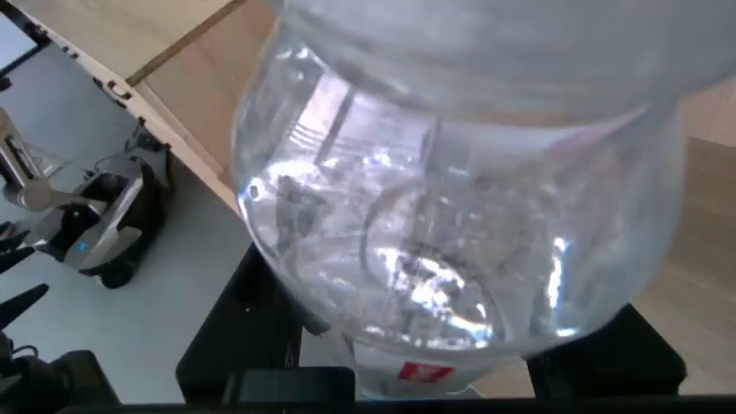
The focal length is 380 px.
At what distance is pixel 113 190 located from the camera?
1807mm

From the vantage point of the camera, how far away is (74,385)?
57.0cm

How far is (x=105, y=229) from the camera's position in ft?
5.52

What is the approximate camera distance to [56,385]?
55.9 centimetres

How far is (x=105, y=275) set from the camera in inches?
66.68

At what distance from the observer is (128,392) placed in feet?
4.44

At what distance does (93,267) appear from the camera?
164.8cm

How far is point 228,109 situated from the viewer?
78.0 cm

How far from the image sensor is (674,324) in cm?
39.6
